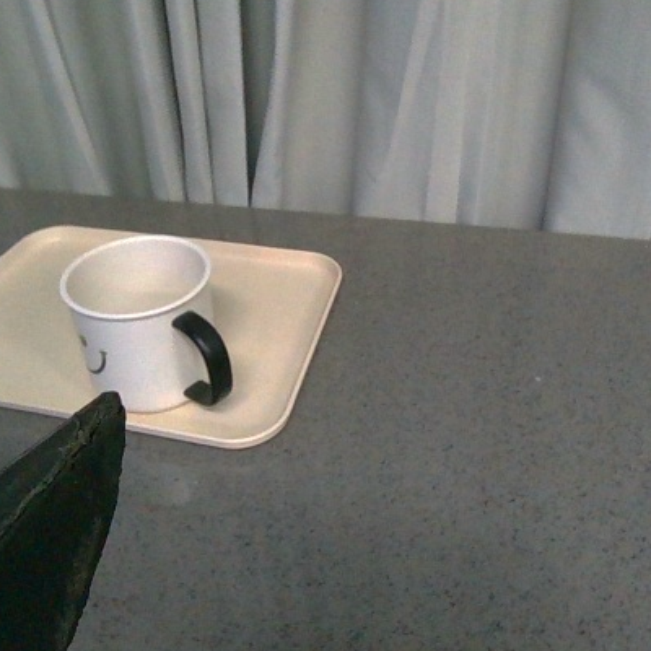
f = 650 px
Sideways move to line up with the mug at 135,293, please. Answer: left by 155 mm
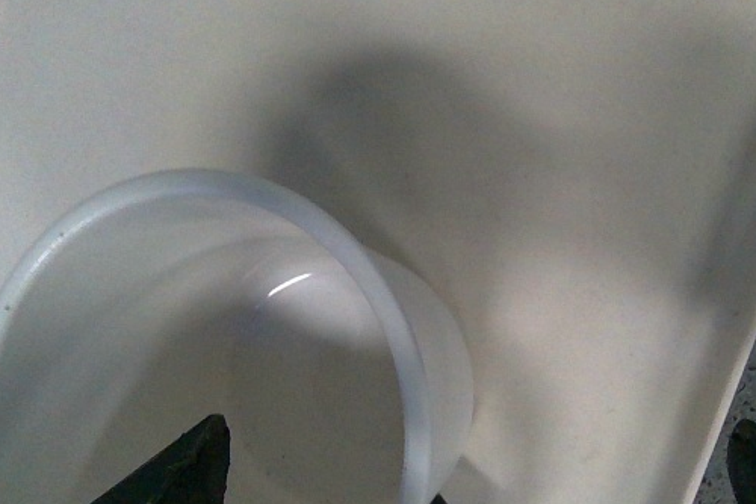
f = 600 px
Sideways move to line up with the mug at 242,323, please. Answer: left by 65 mm
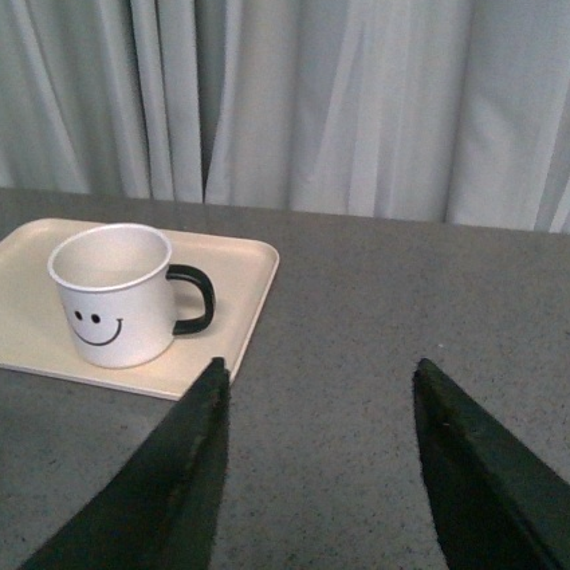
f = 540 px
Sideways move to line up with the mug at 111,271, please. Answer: left by 153 mm
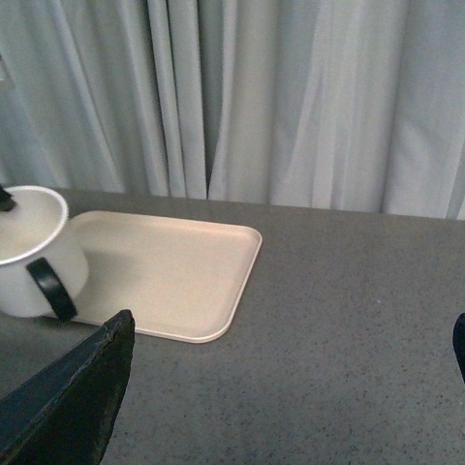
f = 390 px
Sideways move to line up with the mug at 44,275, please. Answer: left by 200 mm
